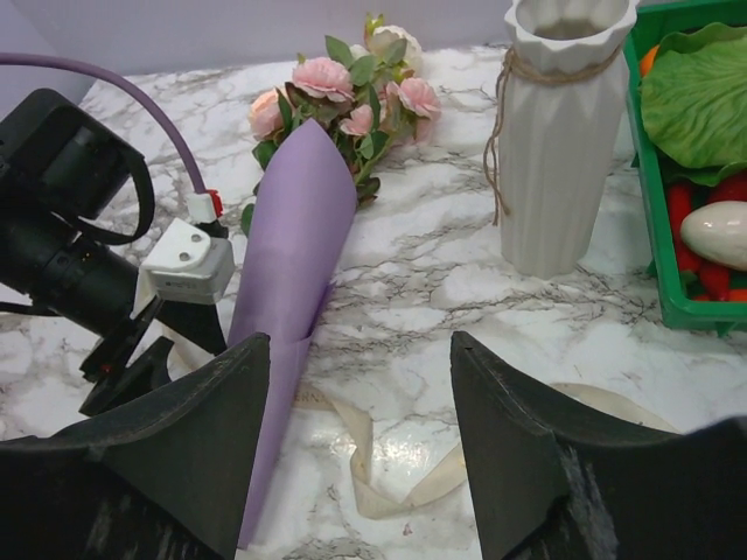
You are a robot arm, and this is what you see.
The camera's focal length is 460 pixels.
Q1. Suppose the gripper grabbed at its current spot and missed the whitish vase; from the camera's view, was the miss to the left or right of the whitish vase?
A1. left

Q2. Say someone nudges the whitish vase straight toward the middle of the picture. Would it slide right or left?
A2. left

